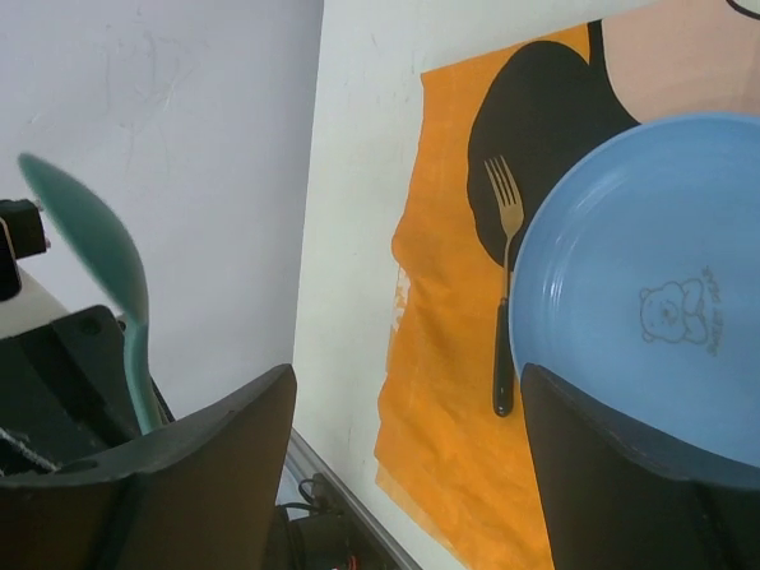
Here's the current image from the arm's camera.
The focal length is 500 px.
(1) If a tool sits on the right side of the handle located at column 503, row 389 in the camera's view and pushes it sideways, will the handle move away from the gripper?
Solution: no
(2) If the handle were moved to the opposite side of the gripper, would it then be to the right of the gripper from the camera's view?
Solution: no
